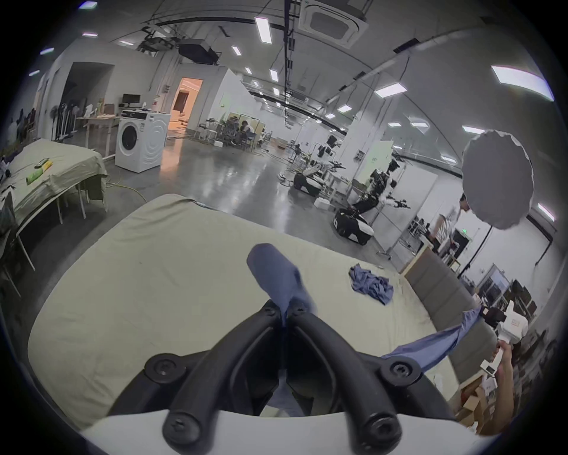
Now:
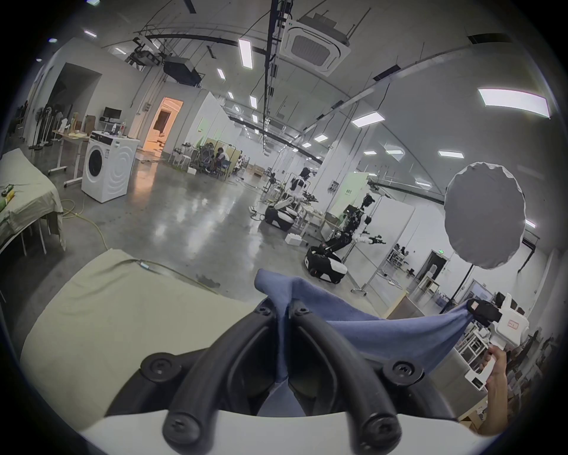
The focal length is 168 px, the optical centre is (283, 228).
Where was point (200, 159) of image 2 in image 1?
[225, 133]
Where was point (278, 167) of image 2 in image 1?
[301, 139]
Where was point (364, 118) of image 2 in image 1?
[387, 89]
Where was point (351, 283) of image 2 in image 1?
[377, 246]
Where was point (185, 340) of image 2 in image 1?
[245, 255]
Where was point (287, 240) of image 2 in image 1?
[316, 203]
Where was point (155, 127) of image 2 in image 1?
[175, 108]
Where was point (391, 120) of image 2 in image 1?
[413, 92]
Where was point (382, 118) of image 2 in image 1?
[405, 89]
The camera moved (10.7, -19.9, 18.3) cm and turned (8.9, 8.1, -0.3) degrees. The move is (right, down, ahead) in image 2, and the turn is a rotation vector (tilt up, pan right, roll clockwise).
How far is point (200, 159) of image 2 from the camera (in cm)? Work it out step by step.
Match in image 1: (225, 133)
Lens distortion: too large to triangulate
Depth by eye ≈ 534.6 cm
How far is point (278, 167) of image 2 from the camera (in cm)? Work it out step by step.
Match in image 1: (301, 139)
Lens distortion: too large to triangulate
Depth by eye ≈ 741.6 cm
